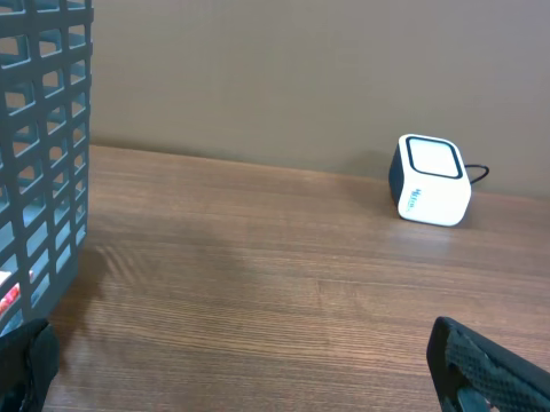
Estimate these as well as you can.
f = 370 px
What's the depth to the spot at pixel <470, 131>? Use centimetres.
Around 62.7cm.
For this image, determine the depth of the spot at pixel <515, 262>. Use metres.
I'd say 0.480m.
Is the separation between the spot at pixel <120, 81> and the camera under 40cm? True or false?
false
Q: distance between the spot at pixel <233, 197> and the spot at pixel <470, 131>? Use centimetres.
It comes to 40.6cm.
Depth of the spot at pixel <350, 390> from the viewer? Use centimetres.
Roughly 28.4cm.
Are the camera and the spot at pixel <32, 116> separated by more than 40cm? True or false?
false
